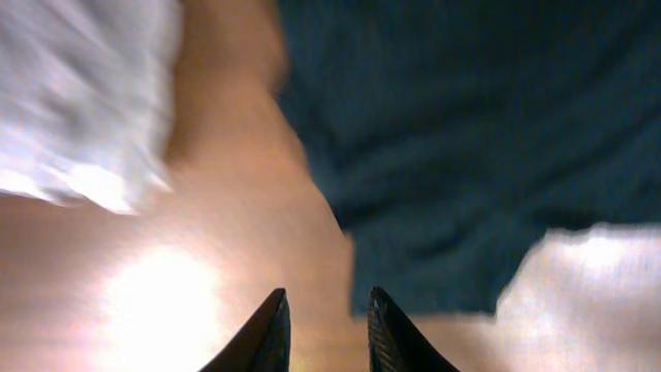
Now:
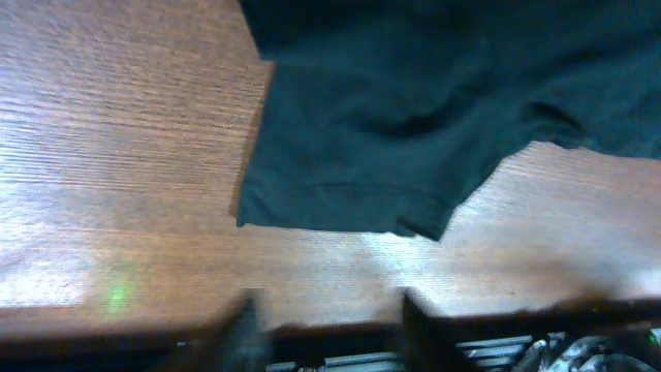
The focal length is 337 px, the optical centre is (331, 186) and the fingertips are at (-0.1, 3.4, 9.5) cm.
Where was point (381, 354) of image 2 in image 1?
out of view
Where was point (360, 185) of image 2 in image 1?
[421, 285]
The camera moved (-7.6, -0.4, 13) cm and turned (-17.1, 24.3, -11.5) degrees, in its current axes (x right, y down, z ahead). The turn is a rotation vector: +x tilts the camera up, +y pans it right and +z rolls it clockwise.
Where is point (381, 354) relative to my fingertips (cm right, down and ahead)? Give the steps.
In image 1: out of view, so can't triangulate
Estimated depth ≈ 25.6 cm
Right of the camera = (x - centre x) * depth / focal length = (381 - 331) * 25.6 / 337 = 3.8 cm
Down from the camera = (y - centre y) * depth / focal length = (354 - 186) * 25.6 / 337 = 12.8 cm
From the fingertips = (right, down, depth) - fingertips = (3.8, 12.8, 25.6) - (-0.1, 3.4, 9.5) = (3.9, 9.4, 16.1) cm
Between the fingers? no
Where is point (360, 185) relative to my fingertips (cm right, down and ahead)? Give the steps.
In image 1: (421, 285)
Lens distortion: small
Without the rotation = (421, 285) rotated by (17.1, -24.3, 11.5) degrees = (264, 181)
Disparity in x = 264 - 360 = -96 px
Pixels from centre = 264 - 331 = -67 px
Depth = (focal length * move right - pixels from centre * move ahead) / disparity = (337 * (-7.6) - (-67) * 13) / (-96) = (-2561.2 - (-871)) / (-96) = -1690.2 / (-96) = 17.6 cm
Right of the camera = (x - centre x) * depth / focal length = (360 - 331) * 17.6 / 337 = 1.5 cm
Down from the camera = (y - centre y) * depth / focal length = (185 - 186) * 17.6 / 337 = -0.1 cm
From the fingertips = (right, down, depth) - fingertips = (1.5, -0.1, 17.6) - (-0.1, 3.4, 9.5) = (1.6, -3.5, 8.1) cm
Between the fingers? no
